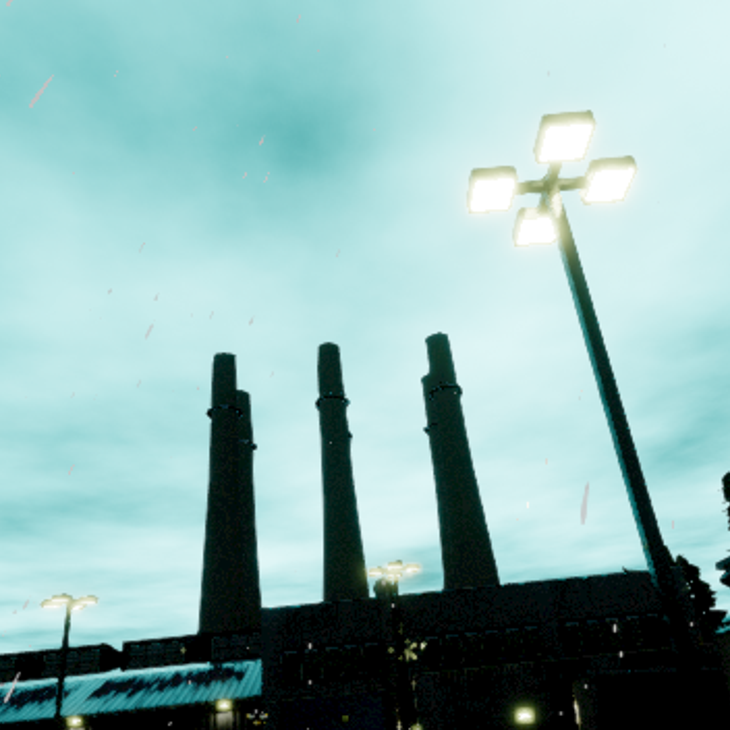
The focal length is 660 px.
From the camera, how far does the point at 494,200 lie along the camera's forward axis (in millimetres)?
10218

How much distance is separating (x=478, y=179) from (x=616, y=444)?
4.32 metres

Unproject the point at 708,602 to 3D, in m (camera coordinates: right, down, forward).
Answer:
(33.48, 23.16, 62.72)

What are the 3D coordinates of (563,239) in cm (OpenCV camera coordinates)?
(283, -177, 955)

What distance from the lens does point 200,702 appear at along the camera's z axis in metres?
36.9

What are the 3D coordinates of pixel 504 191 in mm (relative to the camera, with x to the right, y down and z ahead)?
(2107, -2571, 10081)

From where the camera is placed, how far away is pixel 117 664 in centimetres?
4839

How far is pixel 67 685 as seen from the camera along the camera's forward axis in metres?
42.2

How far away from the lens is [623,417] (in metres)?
8.12

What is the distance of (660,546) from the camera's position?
731 cm

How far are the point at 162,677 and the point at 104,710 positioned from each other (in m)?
5.40

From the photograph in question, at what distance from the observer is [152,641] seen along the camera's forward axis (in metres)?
47.0

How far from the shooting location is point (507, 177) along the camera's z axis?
9816 mm

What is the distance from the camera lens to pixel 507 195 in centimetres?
1016
